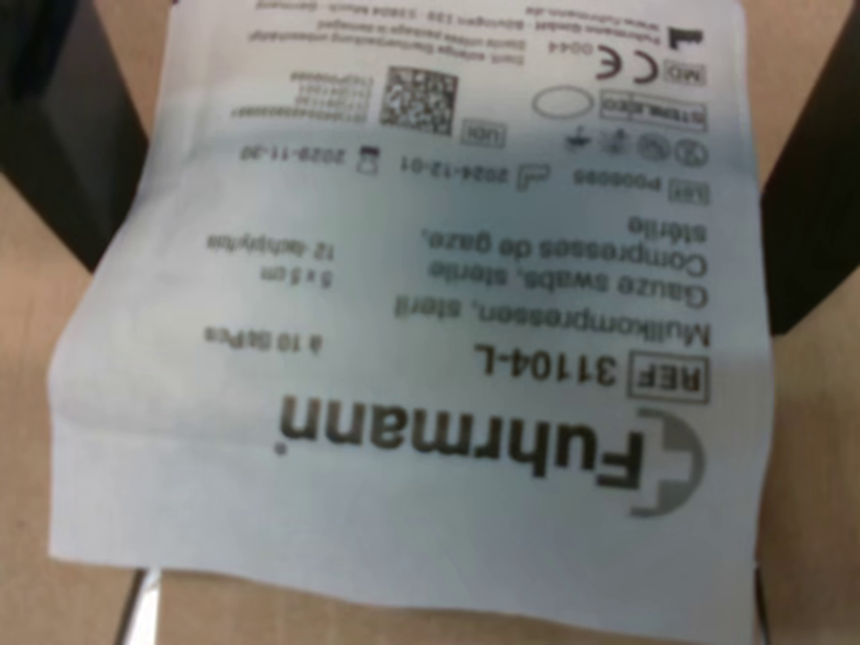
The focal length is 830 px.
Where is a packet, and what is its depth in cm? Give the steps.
Location: (418, 309)
Endpoints: (102, 261), (767, 326)
Apparent span = √((767 − 102)² + (326 − 261)²) = 668 px
Real span ≈ 6.6 cm
Depth = focal length × real span / apparent span = 830 × 6.6 / 668 = 8.2 cm
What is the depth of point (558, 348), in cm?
7.9
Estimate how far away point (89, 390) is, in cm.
8.1
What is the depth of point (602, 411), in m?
0.077
